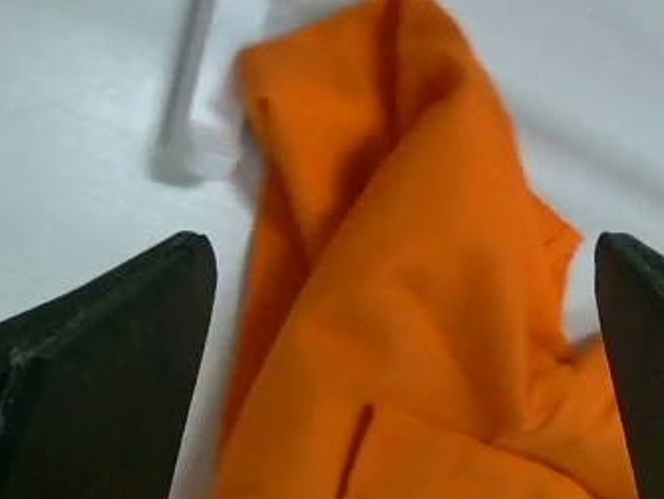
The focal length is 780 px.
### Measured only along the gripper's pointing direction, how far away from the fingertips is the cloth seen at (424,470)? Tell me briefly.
Close to 0.055m.

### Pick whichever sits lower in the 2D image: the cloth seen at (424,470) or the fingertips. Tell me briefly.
The cloth seen at (424,470) is lower in the 2D image.

